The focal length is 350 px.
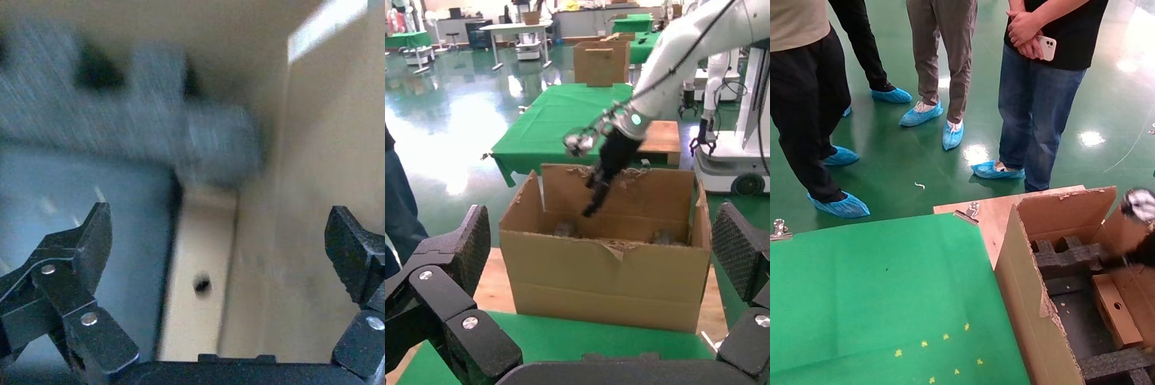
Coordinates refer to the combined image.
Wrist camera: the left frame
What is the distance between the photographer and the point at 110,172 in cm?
31.5

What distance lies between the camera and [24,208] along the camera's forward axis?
316mm

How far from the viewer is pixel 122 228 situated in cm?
32.9

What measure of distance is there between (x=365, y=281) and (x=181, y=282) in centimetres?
23.6

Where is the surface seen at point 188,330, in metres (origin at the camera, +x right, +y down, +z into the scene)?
(-0.003, 0.133, 0.335)

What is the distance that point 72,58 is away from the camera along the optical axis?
0.245 meters

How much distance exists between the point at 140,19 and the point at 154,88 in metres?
0.046

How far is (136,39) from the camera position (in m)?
0.254

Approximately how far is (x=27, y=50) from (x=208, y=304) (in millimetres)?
260

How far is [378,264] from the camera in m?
0.108

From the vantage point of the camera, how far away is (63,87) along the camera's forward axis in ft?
0.786

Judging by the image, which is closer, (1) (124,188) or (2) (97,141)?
(2) (97,141)

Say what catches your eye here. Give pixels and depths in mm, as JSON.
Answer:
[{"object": "box", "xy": [203, 280], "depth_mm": 336}]

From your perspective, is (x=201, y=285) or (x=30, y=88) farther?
(x=201, y=285)

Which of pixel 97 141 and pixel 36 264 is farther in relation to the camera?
pixel 97 141

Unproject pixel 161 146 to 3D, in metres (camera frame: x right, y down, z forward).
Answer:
(-0.023, -0.033, 0.260)

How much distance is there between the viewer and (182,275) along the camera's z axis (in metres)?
0.333

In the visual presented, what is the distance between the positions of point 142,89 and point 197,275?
0.585ft
